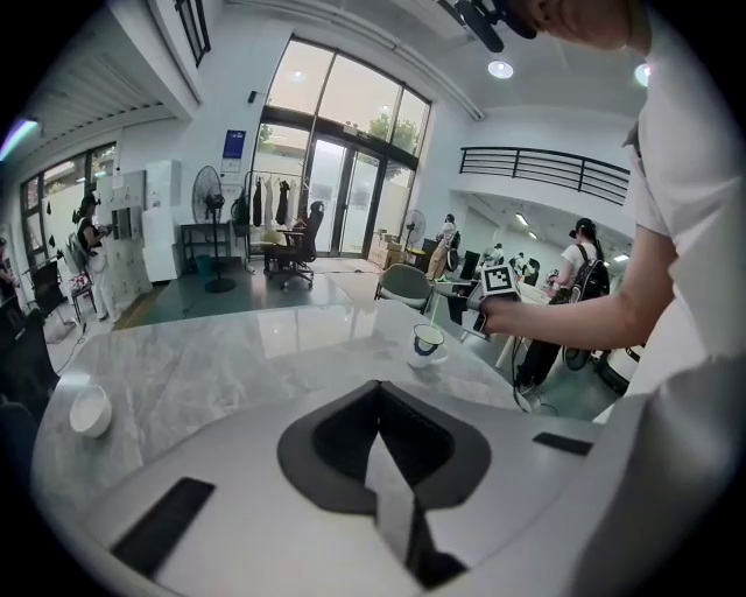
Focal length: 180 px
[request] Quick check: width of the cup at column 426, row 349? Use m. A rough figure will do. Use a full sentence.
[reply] A gripper closing on the cup at column 426, row 349 needs an opening of about 0.09 m.
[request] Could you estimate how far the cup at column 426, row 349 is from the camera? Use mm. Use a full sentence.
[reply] Measured from the camera, the cup at column 426, row 349 is 380 mm away.
